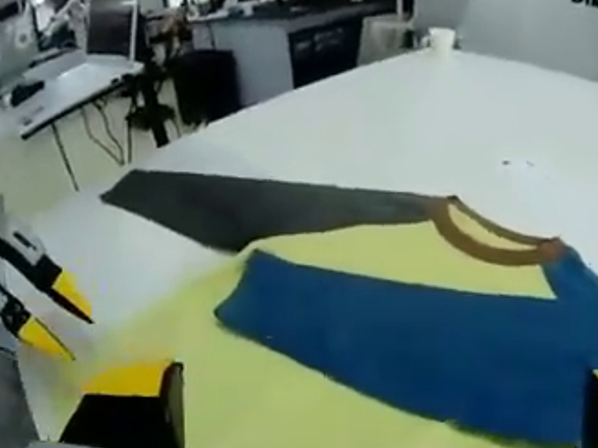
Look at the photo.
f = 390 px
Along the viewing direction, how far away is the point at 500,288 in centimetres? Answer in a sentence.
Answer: The point at 500,288 appears at a camera distance of 29.0 centimeters.
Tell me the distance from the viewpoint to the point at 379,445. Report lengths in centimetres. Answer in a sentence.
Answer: Seen from the camera, the point at 379,445 lies at a depth of 21.1 centimeters.
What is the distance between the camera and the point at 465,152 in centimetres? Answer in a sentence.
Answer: The point at 465,152 sits 48.4 centimeters from the camera.
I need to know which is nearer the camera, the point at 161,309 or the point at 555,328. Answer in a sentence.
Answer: The nearer to the camera, of the point at 161,309 and the point at 555,328, is the point at 555,328.
